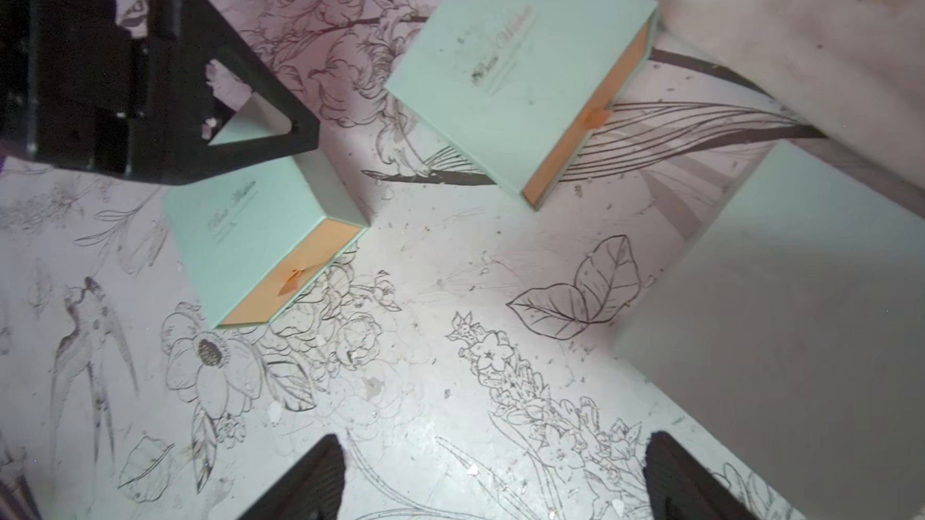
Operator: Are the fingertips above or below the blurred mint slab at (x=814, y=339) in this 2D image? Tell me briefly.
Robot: The fingertips appear below the blurred mint slab at (x=814, y=339) in the 2D image.
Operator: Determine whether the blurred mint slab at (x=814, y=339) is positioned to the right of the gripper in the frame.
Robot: Yep
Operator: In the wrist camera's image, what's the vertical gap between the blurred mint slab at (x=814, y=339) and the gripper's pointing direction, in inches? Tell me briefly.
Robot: 0.5 inches up.
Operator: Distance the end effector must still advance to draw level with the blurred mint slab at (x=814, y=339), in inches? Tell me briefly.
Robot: 1.1 inches more.
